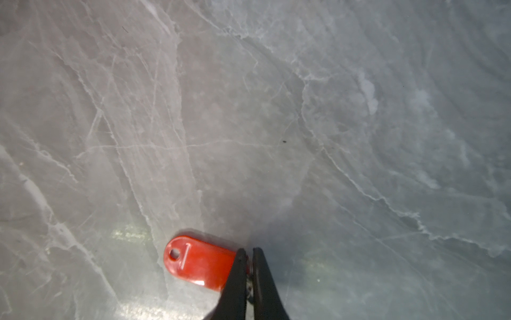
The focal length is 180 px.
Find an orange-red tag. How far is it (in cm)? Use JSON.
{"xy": [197, 261], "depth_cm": 9.9}
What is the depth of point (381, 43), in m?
0.109
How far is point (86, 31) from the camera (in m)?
0.110
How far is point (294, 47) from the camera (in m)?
0.109
